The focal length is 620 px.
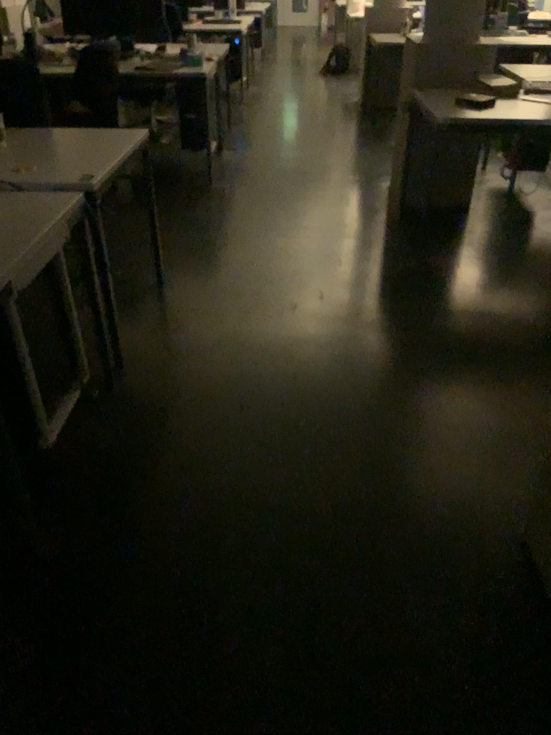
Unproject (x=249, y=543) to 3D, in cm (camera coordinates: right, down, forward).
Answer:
(-7, 50, 171)

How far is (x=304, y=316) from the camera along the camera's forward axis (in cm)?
280

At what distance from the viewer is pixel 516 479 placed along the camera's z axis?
6.31 feet

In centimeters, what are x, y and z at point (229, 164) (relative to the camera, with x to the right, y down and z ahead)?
(-34, -151, 477)

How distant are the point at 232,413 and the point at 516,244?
2.16m

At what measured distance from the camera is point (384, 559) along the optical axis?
1660 mm

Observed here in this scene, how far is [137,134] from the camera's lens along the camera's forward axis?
8.75 feet

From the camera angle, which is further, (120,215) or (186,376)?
(120,215)

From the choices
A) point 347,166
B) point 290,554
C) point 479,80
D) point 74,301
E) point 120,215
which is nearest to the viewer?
point 290,554

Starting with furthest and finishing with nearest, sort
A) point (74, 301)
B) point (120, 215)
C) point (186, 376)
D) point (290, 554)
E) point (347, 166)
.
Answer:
point (347, 166) > point (120, 215) > point (186, 376) > point (74, 301) > point (290, 554)

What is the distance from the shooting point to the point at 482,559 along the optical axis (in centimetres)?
166

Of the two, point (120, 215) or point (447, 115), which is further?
point (120, 215)

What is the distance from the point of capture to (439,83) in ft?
11.7

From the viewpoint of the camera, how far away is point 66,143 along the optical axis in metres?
2.49

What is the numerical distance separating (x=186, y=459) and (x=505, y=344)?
4.71 feet

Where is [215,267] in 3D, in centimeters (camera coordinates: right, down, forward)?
(-31, -48, 321)

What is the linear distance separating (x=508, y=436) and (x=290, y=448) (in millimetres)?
740

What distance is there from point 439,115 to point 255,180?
5.41ft

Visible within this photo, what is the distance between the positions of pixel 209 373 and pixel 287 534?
0.85m

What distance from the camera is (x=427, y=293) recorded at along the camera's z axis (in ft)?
9.77

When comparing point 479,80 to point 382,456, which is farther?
point 479,80

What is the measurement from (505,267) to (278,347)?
1.44 m

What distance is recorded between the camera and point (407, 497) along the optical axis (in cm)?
186
